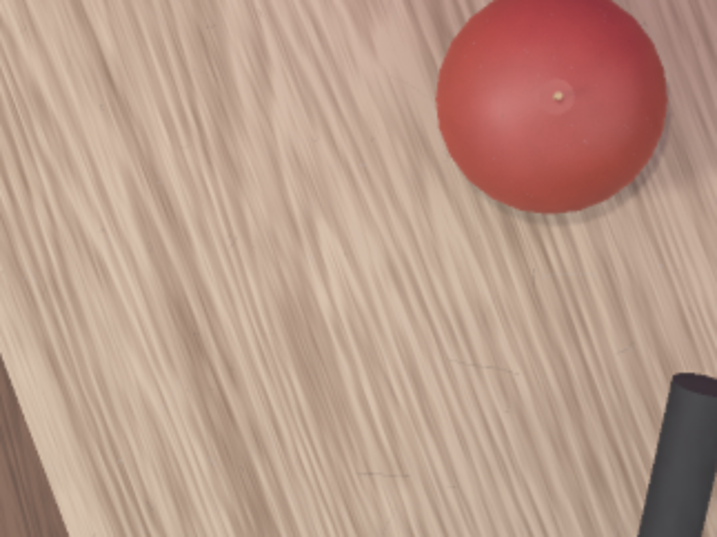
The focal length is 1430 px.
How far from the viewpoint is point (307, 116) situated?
1.871ft

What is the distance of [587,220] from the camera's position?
56.6 centimetres

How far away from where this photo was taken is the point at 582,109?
48.7 cm

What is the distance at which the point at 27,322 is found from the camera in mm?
586

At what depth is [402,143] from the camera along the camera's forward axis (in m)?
0.568

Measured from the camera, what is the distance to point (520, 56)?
489 mm
